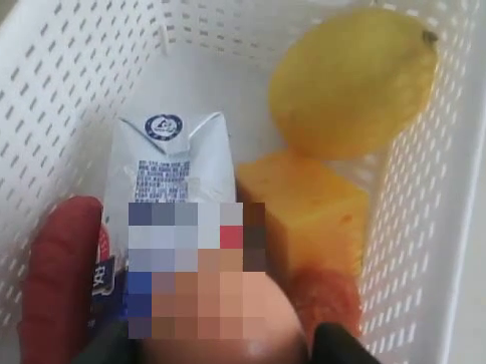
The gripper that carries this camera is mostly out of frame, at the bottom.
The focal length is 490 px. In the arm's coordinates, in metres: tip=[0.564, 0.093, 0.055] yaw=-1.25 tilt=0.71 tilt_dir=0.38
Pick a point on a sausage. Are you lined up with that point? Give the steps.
Sausage: pixel (57, 285)
Where the gripper would land if lowered vertically: (228, 360)
Offset right in the picture ≈ -0.062 m
Offset up in the picture ≈ 0.029 m
Picture right, in the arm's axes = (cos(yaw), sin(yaw)) = (cos(-1.25), sin(-1.25)) = (0.315, -0.949)
Picture up, in the arm's axes = (-sin(yaw), cos(yaw)) = (0.949, 0.315)
Move = offset right · picture right + offset up · picture up = -0.062 · (0.315, -0.949) + 0.029 · (0.949, 0.315) = (0.008, 0.068) m
Goal = tip + move = (0.564, 0.093) + (0.008, 0.068) = (0.572, 0.161) m
Distance to move = √(0.008² + 0.068²) = 0.068 m
Lined up (within 0.02 m)? 0.068 ≥ 0.02, so no
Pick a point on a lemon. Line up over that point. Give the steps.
Lemon: pixel (351, 84)
Where the gripper would land if lowered vertically: (228, 360)
Offset right in the picture ≈ 0.045 m
Offset up in the picture ≈ 0.100 m
Picture right, in the arm's axes = (cos(yaw), sin(yaw)) = (cos(-1.25), sin(-1.25)) = (0.315, -0.949)
Picture up, in the arm's axes = (-sin(yaw), cos(yaw)) = (0.949, 0.315)
Move = offset right · picture right + offset up · picture up = 0.045 · (0.315, -0.949) + 0.100 · (0.949, 0.315) = (0.109, -0.011) m
Goal = tip + move = (0.564, 0.093) + (0.109, -0.011) = (0.673, 0.082) m
Distance to move = √(0.109² + (-0.011)²) = 0.110 m
Lined up before moving (within 0.02 m)? 0.110 ≥ 0.02, so no
